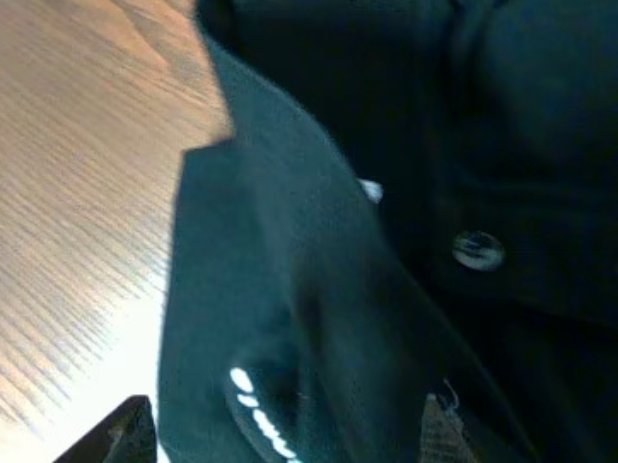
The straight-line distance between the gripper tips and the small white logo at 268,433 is 0.102 metres.
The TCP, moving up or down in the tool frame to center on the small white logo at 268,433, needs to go 0.071 metres down.
